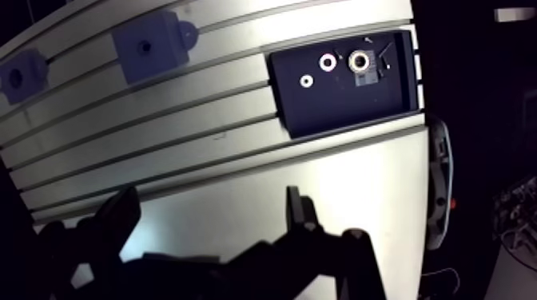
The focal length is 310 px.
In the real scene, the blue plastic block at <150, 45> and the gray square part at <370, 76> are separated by 311 millimetres, point to point.
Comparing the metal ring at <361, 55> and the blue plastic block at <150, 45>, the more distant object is the metal ring.
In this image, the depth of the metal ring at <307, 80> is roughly 427 millimetres.
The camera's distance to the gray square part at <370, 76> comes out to 427 millimetres.
